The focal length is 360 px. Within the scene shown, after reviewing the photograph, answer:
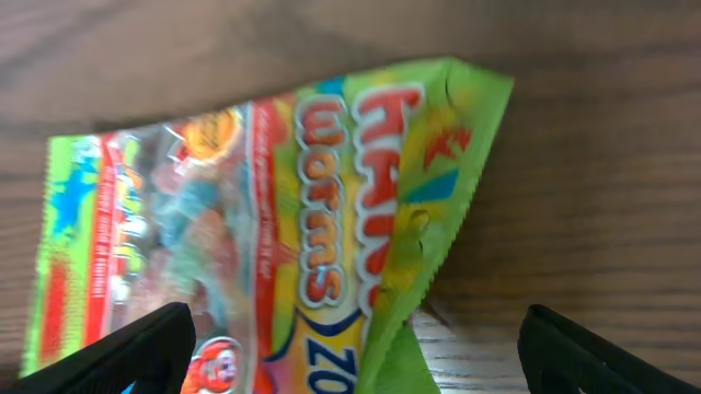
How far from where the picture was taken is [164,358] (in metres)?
0.083

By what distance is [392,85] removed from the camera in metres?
0.121

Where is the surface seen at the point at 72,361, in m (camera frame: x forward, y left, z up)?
(0.062, 0.050, -0.029)

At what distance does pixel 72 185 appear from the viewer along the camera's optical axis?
159mm

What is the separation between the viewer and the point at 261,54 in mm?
151

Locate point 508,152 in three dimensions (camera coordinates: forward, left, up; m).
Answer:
(0.123, -0.054, 0.015)

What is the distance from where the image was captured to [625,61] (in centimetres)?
11.4

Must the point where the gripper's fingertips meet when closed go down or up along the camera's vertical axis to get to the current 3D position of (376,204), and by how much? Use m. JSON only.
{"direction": "up", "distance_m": 0.031}

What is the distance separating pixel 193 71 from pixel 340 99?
8.0 cm

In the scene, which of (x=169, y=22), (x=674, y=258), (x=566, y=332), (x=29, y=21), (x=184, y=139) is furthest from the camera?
(x=29, y=21)

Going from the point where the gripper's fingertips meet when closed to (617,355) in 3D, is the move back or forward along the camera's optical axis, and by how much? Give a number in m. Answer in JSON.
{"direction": "back", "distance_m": 0.030}

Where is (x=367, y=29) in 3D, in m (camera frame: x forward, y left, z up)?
(0.139, -0.006, 0.066)

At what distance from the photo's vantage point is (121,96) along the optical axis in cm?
17.1

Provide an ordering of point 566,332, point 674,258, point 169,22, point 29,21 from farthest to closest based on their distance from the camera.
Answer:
point 29,21 > point 169,22 > point 674,258 > point 566,332

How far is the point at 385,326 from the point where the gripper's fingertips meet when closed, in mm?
24

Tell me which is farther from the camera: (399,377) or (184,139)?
(184,139)

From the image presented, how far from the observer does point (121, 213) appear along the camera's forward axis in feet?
0.492

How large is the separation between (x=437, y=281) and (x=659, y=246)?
2.71 inches

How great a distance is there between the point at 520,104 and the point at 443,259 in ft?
0.197

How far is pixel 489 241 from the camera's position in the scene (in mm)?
122

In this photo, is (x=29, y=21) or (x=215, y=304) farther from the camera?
(x=29, y=21)

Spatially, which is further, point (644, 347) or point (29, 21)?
point (29, 21)

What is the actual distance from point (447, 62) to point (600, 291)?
0.092 metres

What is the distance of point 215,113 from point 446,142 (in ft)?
0.331

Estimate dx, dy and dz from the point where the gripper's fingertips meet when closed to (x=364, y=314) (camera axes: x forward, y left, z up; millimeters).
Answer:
(19, -4, -4)

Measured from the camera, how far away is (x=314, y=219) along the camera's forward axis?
123 mm

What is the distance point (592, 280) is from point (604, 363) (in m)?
0.059
